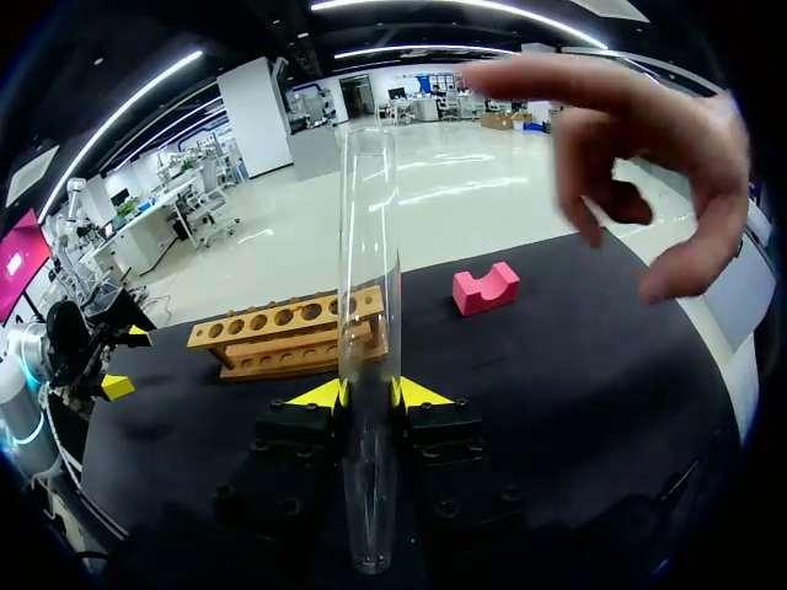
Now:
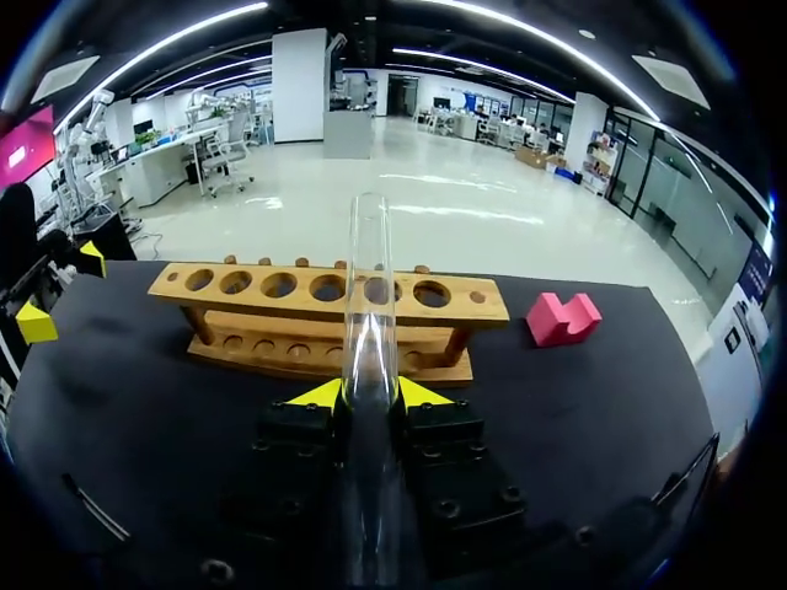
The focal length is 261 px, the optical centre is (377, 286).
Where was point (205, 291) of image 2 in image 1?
[222, 336]
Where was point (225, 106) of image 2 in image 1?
[192, 157]
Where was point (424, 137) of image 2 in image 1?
[390, 130]
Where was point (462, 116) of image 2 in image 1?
[420, 100]
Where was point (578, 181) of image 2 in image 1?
[548, 130]
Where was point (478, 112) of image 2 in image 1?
[435, 91]
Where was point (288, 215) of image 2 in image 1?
[280, 245]
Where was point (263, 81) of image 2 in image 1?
[222, 121]
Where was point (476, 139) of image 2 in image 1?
[440, 118]
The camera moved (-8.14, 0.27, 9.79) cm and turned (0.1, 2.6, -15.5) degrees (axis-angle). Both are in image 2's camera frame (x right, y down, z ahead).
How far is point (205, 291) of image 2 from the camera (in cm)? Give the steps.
Match in image 1: (222, 336)
Lens distortion: too large to triangulate
Estimated depth ≈ 13.5 cm
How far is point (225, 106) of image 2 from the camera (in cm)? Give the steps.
Match in image 1: (192, 157)
Lens distortion: too large to triangulate
Estimated depth ≈ 304.5 cm
